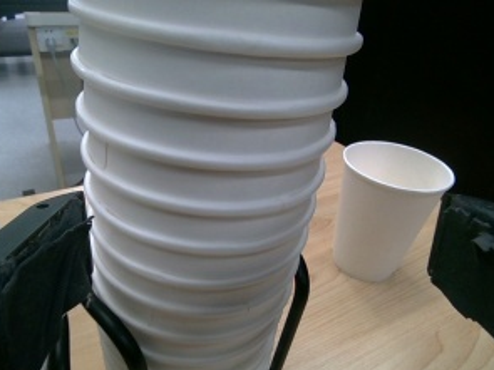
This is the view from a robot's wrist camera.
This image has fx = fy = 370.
(1) For this image, determine the depth of the cup. Measure in metres.
Solution: It's roughly 0.342 m from the lens.
(2) how long the cup is, in metres?
Solution: Best guess, 0.126 m.
